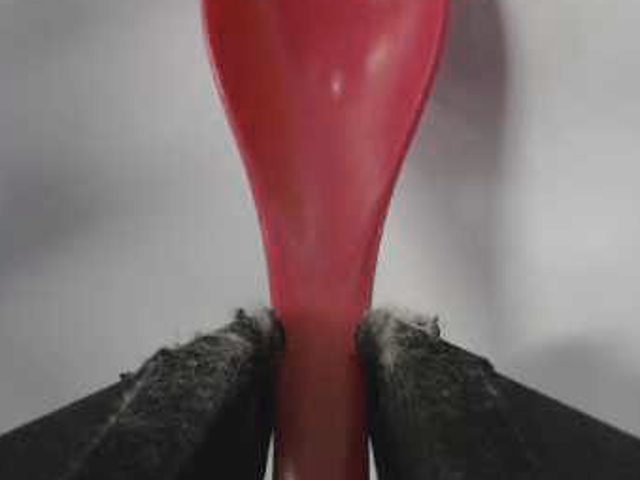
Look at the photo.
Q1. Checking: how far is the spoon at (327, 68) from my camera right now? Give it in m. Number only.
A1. 0.182

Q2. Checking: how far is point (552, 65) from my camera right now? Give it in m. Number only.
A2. 0.195

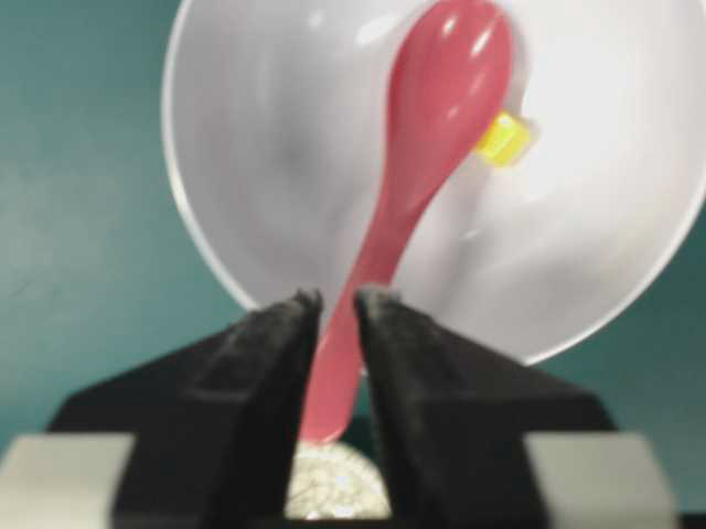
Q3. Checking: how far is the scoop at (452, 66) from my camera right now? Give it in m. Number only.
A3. 0.241

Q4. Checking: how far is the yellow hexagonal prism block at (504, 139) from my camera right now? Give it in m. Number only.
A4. 0.239

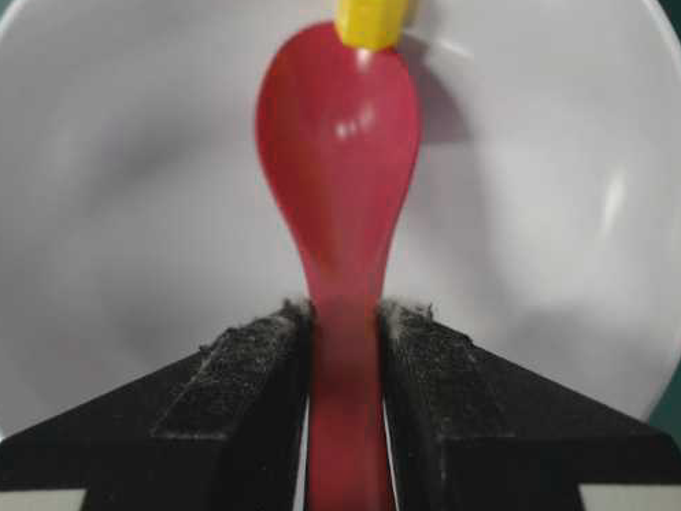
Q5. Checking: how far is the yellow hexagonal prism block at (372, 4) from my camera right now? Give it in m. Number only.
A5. 0.190

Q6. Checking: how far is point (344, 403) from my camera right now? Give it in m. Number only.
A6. 0.155

